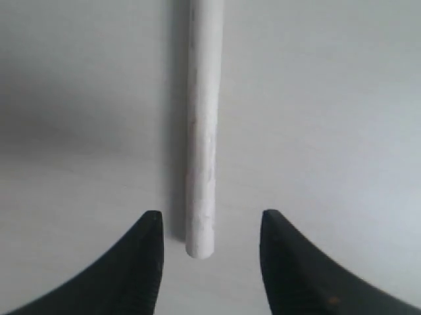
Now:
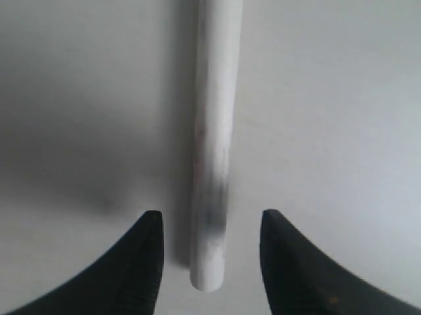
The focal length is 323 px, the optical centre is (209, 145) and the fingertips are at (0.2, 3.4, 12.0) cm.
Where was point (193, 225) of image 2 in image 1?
[187, 202]
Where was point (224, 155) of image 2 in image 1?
[213, 141]
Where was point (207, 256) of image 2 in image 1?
[199, 227]
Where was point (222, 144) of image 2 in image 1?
[209, 133]
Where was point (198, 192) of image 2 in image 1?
[191, 173]
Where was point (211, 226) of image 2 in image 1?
[202, 202]
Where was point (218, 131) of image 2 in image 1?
[205, 123]
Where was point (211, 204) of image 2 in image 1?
[202, 184]
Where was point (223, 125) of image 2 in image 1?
[210, 117]
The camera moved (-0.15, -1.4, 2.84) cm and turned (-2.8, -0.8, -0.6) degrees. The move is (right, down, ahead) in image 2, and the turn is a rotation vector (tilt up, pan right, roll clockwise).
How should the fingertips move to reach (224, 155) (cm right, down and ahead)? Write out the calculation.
In image 1: (213, 141)
Lens distortion: small
Without the rotation = (213, 141) rotated by (2.8, 0.8, 0.6) degrees = (218, 125)
Parallax in y = 125 − 155 = -30 px
Pixels from centre = 125 − 145 = -20 px
Depth = (focal length × move down − pixels from centre × move ahead) ÷ parallax = (323 × (-1.4) − (-20) × 2.84) ÷ (-30) = (-452.2 − (-56.8)) ÷ (-30) = -395.4 ÷ (-30) = 13.2 cm
Right of the camera = (x − centre x) × depth ÷ focal length = (224 − 209) × 13.2 ÷ 323 = 0.6 cm
Down from the camera = (y − centre y) × depth ÷ focal length = (155 − 145) × 13.2 ÷ 323 = 0.4 cm
From the fingertips = (right, down, depth) − fingertips = (0.6, 0.4, 13.2) − (0.2, 3.4, 12.0) = (0.4, -3.0, 1.2) cm
Between the fingers? no
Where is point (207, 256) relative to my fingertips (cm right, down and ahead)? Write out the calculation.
In image 1: (199, 227)
Lens distortion: small
Without the rotation = (199, 227) rotated by (2.8, 0.8, 0.6) degrees = (203, 210)
Parallax in y = 210 − 256 = -46 px
Pixels from centre = 210 − 145 = 65 px
Depth = (focal length × move down − pixels from centre × move ahead) ÷ parallax = (323 × (-1.4) − 65 × 2.84) ÷ (-46) = (-452.2 − 184.6) ÷ (-46) = -636.8 ÷ (-46) = 13.8 cm
Right of the camera = (x − centre x) × depth ÷ focal length = (207 − 209) × 13.8 ÷ 323 = -0.1 cm
Down from the camera = (y − centre y) × depth ÷ focal length = (256 − 145) × 13.8 ÷ 323 = 4.7 cm
From the fingertips = (right, down, depth) − fingertips = (-0.1, 4.7, 13.8) − (0.2, 3.4, 12.0) = (-0.3, 1.3, 1.8) cm
Between the fingers? no
